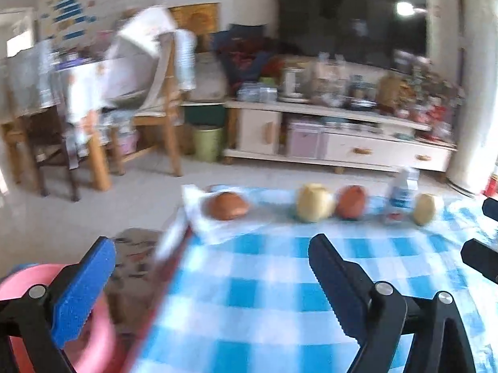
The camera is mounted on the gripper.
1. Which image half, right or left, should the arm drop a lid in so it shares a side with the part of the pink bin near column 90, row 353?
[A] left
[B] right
[A] left
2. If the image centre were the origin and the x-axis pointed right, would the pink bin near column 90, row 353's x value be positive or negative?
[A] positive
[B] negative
[B] negative
